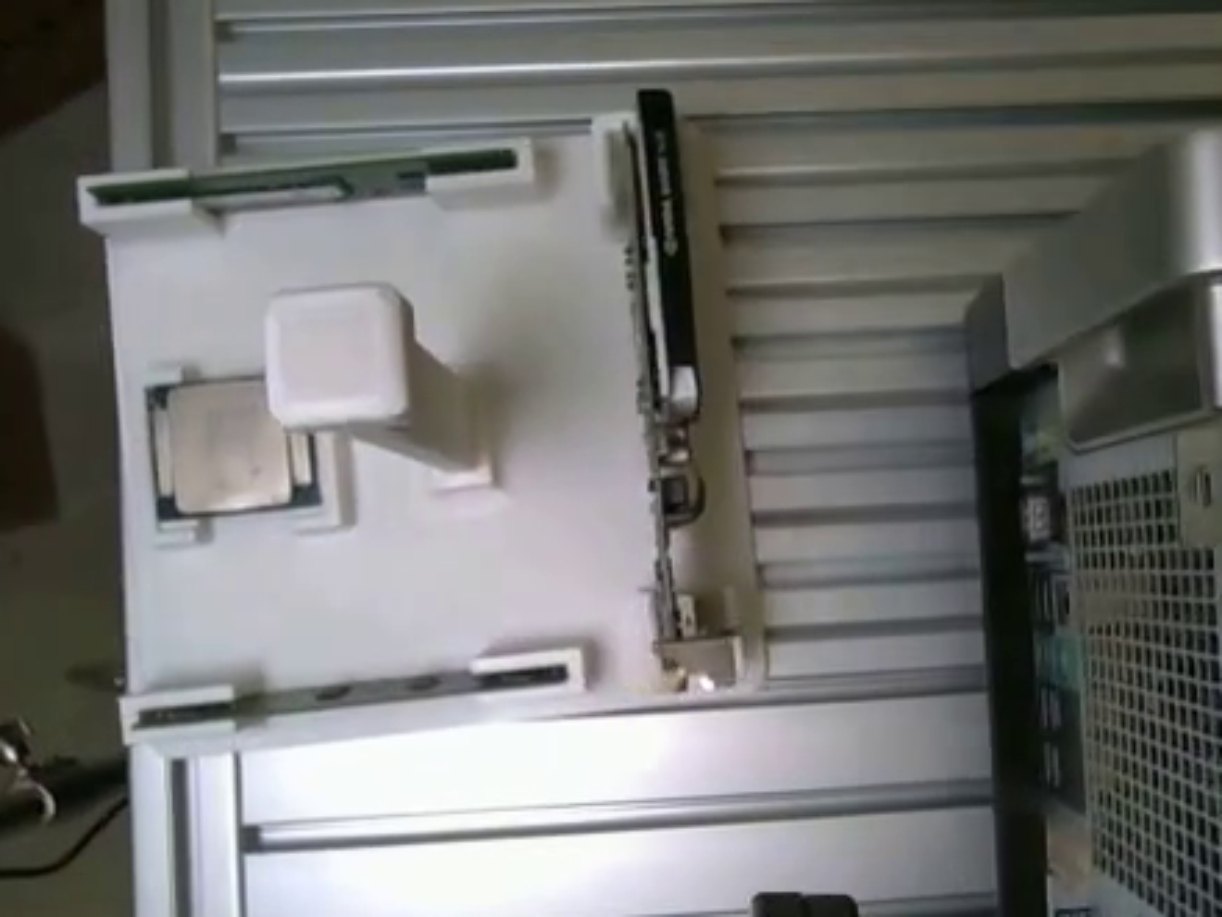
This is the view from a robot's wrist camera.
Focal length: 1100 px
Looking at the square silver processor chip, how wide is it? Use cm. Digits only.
5.0
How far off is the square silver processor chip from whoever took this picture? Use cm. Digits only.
35.1
